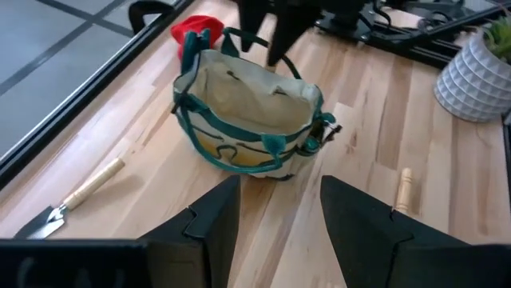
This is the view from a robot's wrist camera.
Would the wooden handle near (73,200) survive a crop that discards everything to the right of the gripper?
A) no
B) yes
B) yes
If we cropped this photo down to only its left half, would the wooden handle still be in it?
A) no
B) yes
B) yes
